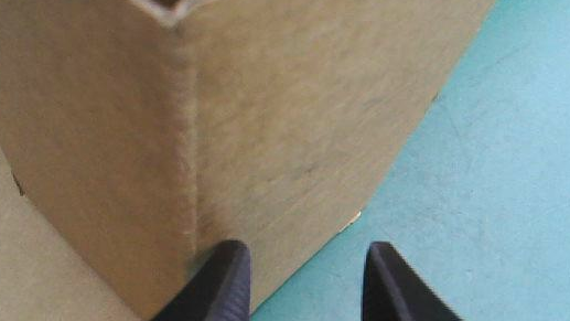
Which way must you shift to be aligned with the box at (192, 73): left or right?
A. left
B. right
A

